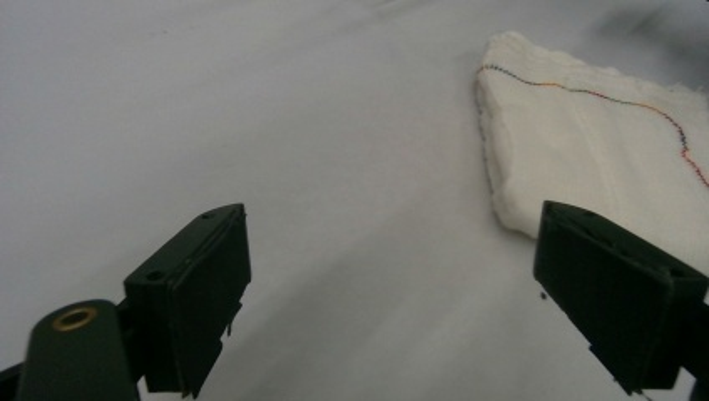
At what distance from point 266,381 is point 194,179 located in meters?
0.087

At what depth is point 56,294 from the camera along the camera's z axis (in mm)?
122

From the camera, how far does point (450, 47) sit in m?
0.240

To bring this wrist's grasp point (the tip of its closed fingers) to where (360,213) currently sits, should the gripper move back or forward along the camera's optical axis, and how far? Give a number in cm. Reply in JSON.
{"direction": "forward", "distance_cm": 4.5}

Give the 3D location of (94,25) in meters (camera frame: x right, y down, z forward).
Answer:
(-0.145, -0.097, 0.200)

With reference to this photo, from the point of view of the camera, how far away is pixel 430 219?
162 millimetres

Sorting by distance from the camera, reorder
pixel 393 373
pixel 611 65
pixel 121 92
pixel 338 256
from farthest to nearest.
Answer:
pixel 611 65
pixel 121 92
pixel 338 256
pixel 393 373

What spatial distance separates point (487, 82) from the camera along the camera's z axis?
0.652ft

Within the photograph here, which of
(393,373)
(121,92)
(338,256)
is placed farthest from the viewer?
(121,92)

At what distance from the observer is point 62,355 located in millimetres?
52

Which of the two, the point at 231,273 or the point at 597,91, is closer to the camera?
the point at 231,273

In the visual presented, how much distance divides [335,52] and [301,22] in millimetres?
35

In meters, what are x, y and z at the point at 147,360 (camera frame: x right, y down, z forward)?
(-0.037, 0.028, 0.064)

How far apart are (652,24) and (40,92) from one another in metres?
0.429

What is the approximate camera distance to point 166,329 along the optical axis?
6.3cm

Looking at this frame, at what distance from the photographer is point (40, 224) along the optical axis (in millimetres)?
135

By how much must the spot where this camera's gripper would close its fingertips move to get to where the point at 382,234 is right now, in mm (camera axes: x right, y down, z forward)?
(2, 7, 40)

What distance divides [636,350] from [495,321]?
7.6 cm

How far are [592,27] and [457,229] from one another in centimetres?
24.1

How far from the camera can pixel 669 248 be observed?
0.156 meters

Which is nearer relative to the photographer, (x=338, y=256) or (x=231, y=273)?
(x=231, y=273)

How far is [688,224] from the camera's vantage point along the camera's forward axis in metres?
0.162

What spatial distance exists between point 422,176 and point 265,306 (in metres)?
0.093

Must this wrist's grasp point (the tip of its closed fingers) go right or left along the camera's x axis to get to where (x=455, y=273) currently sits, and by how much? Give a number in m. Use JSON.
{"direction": "right", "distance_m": 0.032}

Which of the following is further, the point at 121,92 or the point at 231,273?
the point at 121,92

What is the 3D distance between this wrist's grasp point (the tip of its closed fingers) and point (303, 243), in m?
0.046

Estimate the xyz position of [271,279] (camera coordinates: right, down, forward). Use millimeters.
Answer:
(-31, 30, 136)
